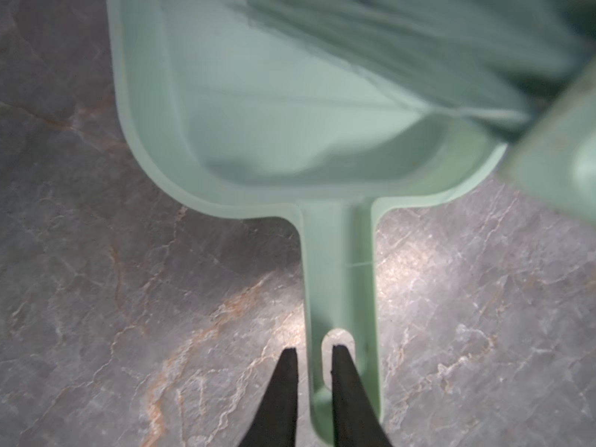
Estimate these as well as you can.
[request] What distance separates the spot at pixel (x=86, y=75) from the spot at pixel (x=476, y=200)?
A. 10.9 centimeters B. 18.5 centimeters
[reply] B. 18.5 centimeters
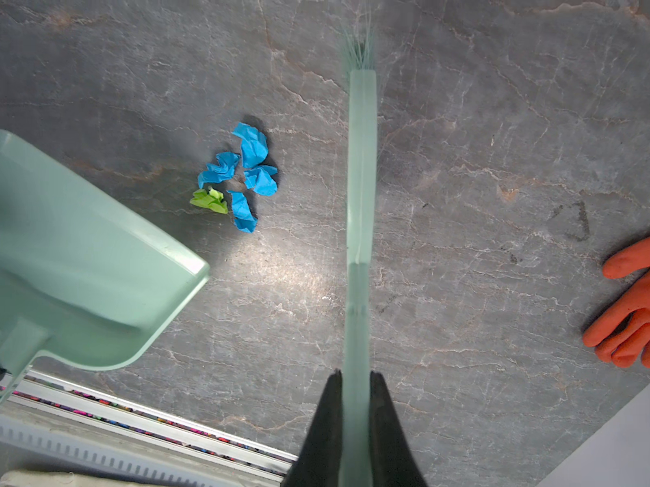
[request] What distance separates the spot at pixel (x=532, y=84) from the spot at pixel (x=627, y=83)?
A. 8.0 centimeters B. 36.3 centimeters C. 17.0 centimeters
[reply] A. 8.0 centimeters
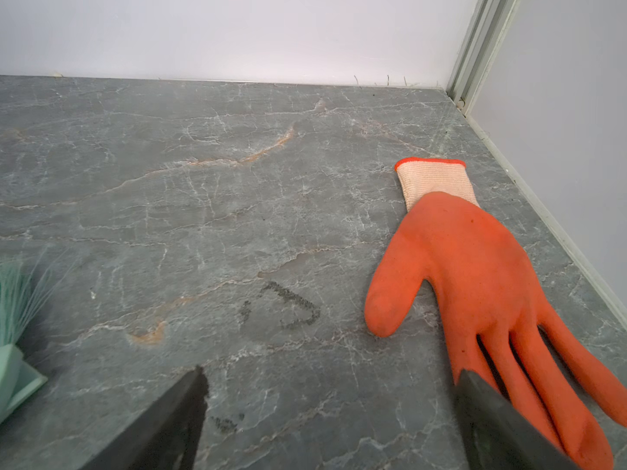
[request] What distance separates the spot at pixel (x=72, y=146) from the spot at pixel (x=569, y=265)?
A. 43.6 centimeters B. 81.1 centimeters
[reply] A. 43.6 centimeters
